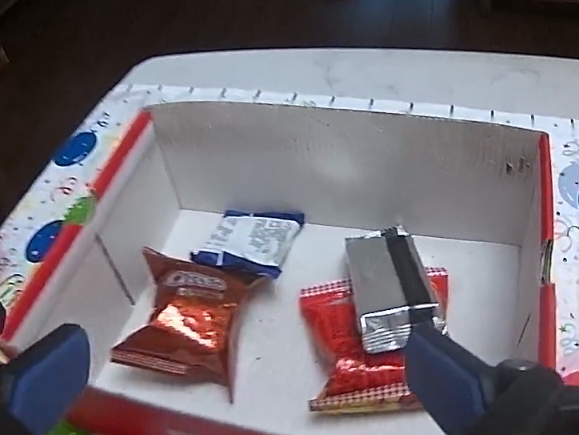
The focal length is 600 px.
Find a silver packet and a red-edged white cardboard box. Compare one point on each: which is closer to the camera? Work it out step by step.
Silver packet: pixel (387, 287), depth ≈ 34.4 cm
Red-edged white cardboard box: pixel (343, 155), depth ≈ 40.6 cm
Comparison: 34.4 < 40.6
Answer: silver packet
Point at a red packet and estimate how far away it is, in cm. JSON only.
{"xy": [355, 363], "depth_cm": 33.3}
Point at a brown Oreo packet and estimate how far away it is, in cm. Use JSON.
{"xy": [187, 319], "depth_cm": 36.7}
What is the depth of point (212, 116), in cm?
42.0
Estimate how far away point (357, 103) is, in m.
0.56
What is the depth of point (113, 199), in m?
0.39
